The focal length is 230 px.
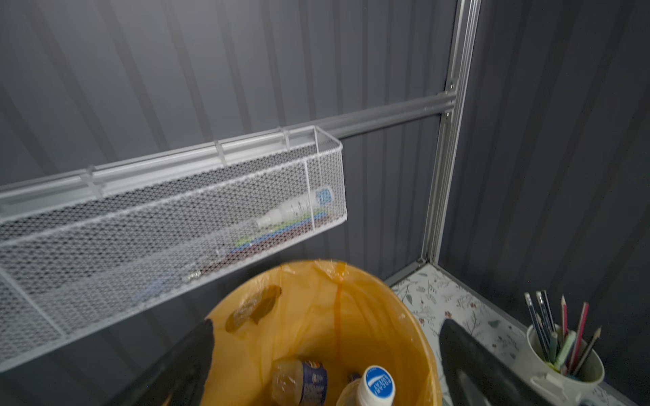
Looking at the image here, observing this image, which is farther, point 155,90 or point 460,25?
point 460,25

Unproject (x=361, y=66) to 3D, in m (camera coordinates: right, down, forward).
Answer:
(0.063, -0.227, 0.404)

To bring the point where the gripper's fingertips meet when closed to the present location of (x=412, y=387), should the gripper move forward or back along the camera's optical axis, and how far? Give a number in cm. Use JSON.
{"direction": "forward", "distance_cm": 14.5}

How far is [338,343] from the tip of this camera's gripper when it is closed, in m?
0.362

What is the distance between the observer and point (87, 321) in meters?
0.217

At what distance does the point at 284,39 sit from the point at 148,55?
171mm

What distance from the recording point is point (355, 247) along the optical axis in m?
0.582

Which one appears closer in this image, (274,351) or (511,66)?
(274,351)

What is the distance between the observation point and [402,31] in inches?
16.55

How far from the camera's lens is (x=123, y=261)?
218mm

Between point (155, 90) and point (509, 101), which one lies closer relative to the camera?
point (155, 90)

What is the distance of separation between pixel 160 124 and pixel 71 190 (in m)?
0.115

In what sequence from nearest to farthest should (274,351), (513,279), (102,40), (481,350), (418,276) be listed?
(481,350) < (102,40) < (274,351) < (513,279) < (418,276)

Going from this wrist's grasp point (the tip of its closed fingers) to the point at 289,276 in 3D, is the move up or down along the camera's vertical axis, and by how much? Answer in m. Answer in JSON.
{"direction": "down", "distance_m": 0.054}

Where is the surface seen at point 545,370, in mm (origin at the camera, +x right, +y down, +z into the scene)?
(353, 251, 364)

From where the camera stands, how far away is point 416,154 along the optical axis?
0.570 metres

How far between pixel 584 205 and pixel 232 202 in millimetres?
590

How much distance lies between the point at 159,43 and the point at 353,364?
1.721 ft

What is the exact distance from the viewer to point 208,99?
1.011ft

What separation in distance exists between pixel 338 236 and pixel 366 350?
22.6cm

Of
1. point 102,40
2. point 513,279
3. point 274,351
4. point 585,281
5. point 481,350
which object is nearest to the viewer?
point 481,350

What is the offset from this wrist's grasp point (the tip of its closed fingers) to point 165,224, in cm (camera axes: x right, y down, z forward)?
(-15.5, -3.2, 12.8)

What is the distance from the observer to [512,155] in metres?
0.483

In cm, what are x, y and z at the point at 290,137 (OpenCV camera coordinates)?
(-5.4, -9.6, 35.8)

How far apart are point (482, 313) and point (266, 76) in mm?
682

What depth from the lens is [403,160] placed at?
0.553 m

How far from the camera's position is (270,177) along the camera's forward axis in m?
0.258
